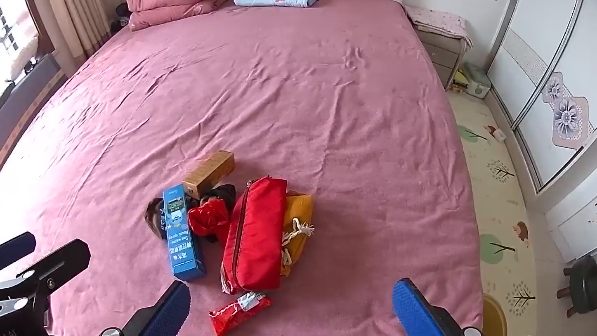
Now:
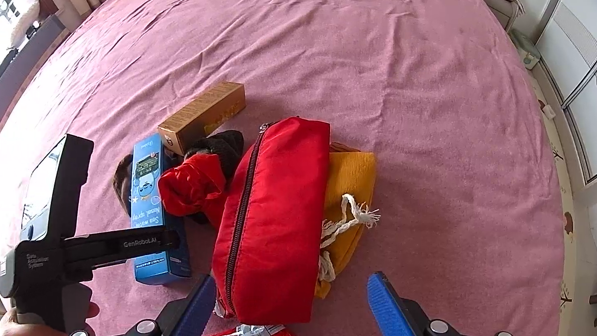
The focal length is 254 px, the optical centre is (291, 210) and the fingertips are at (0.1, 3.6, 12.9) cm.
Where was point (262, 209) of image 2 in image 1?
[250, 228]
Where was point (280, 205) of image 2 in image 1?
[260, 226]
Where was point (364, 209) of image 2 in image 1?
[305, 225]
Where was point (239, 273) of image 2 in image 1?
[240, 261]
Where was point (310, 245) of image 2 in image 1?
[276, 245]
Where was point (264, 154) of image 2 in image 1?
[250, 199]
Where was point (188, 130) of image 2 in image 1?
[203, 184]
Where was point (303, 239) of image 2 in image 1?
[272, 242]
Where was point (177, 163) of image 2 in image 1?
[196, 204]
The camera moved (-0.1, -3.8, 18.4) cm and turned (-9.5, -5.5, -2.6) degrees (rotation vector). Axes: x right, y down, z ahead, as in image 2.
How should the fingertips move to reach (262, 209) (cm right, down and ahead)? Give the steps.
Match in image 1: (250, 228)
Lens distortion: small
Corrected for the turn = (250, 228) rotated by (9.5, 5.5, 2.6) degrees = (275, 184)
Parallax in y = 184 - 209 = -25 px
Pixels from centre = 184 - 210 = -26 px
Depth = (focal length * move down - pixels from centre * move ahead) / parallax = (254 * (-3.8) - (-26) * 18.4) / (-25) = (-965.2 - (-478.4)) / (-25) = -486.8 / (-25) = 19.5 cm
Right of the camera = (x - centre x) * depth / focal length = (262 - 291) * 19.5 / 254 = -2.2 cm
Down from the camera = (y - centre y) * depth / focal length = (209 - 210) * 19.5 / 254 = -0.1 cm
From the fingertips = (right, down, depth) - fingertips = (-2.2, -0.1, 19.5) - (0.1, 3.6, 12.9) = (-2.3, -3.7, 6.6) cm
If I closed now, would that point be between the fingertips? no
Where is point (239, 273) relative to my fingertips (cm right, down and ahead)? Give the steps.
Match in image 1: (240, 261)
Lens distortion: small
Corrected for the turn = (240, 261) rotated by (9.5, 5.5, 2.6) degrees = (264, 216)
Parallax in y = 216 - 273 = -57 px
Pixels from centre = 216 - 210 = 6 px
Depth = (focal length * move down - pixels from centre * move ahead) / parallax = (254 * (-3.8) - 6 * 18.4) / (-57) = (-965.2 - 110.4) / (-57) = -1075.6 / (-57) = 18.9 cm
Right of the camera ≈ -4.0 cm
Down from the camera ≈ 4.8 cm
From the fingertips = (right, down, depth) - fingertips = (-4.0, 4.8, 18.9) - (0.1, 3.6, 12.9) = (-4.1, 1.2, 6.0) cm
If I closed now, would that point be between the fingertips? no
